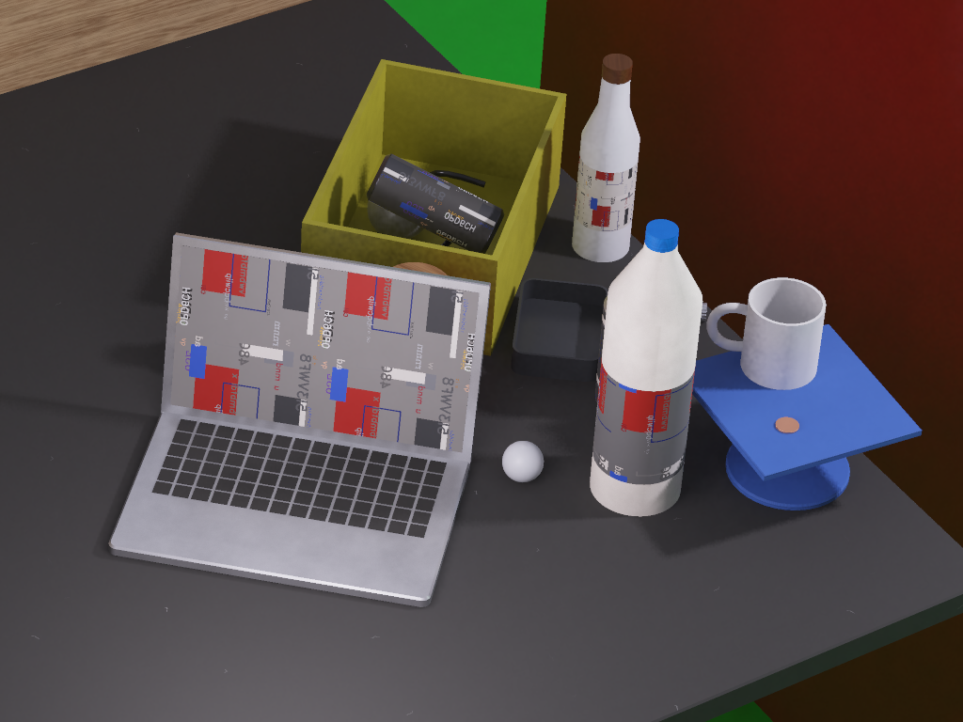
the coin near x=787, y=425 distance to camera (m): 3.62
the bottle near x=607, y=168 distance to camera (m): 3.88
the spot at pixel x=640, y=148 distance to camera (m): 4.46
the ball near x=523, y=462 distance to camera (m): 3.65
